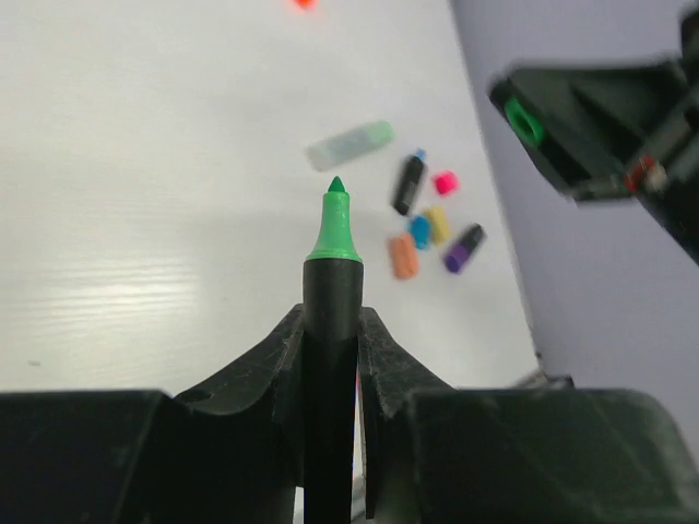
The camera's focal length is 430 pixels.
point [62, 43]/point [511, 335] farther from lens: point [511, 335]
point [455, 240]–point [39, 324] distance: 436 mm
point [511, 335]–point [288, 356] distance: 550 mm
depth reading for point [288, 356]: 97 mm
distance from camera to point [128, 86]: 275 mm
